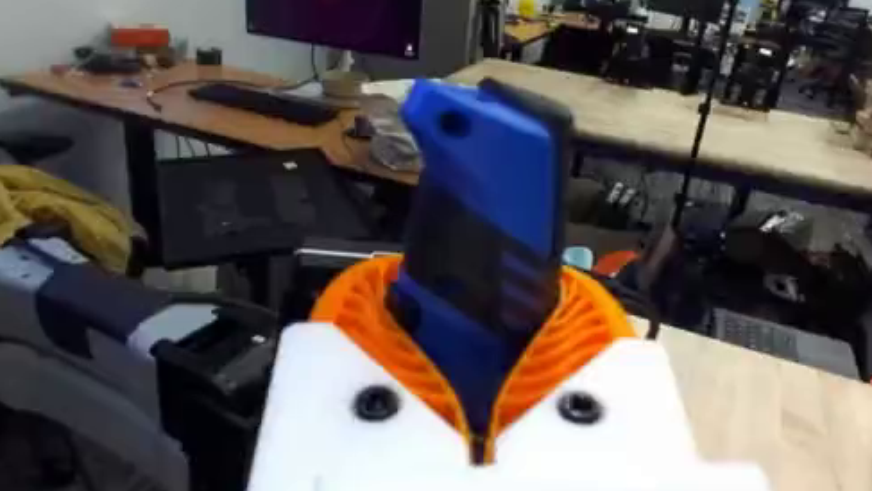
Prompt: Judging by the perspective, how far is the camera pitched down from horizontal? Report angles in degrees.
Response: 31

